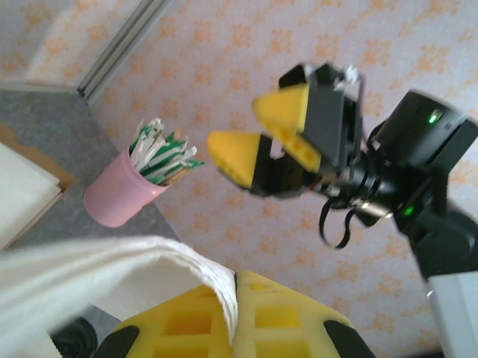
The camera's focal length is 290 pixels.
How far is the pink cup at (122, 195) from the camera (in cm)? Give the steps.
Physical size: about 10.0 cm
Edge pixels: (101, 174), (138, 211)
Size in pixels = sqrt((138 - 101)^2 + (211 - 174)^2) = 52 px
Depth = focal length * physical size / size in pixels = 290 * 10.0 / 52 = 55.8 cm
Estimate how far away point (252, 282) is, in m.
0.083
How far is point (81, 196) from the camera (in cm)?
59.1
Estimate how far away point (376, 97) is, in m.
0.575
